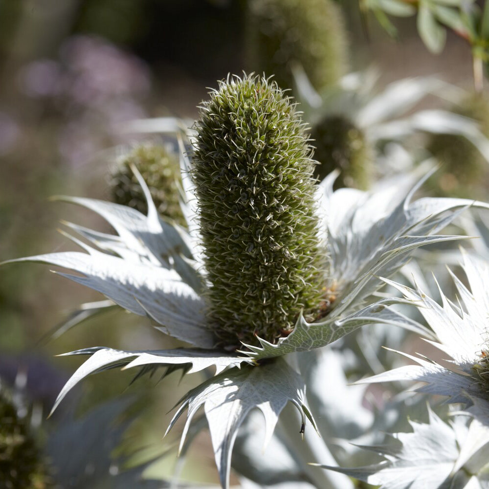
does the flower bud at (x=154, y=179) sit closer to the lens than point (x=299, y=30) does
Yes.
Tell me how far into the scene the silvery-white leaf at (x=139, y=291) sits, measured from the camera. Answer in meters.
Its depth is about 0.140 m.
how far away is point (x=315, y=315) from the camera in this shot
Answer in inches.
Around 5.5 in.
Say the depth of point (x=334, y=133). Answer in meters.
Depth: 0.181 m.
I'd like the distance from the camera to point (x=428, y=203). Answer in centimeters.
Maybe 13.1 cm.
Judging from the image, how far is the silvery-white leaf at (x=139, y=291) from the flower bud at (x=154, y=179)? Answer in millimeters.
Around 29 mm.
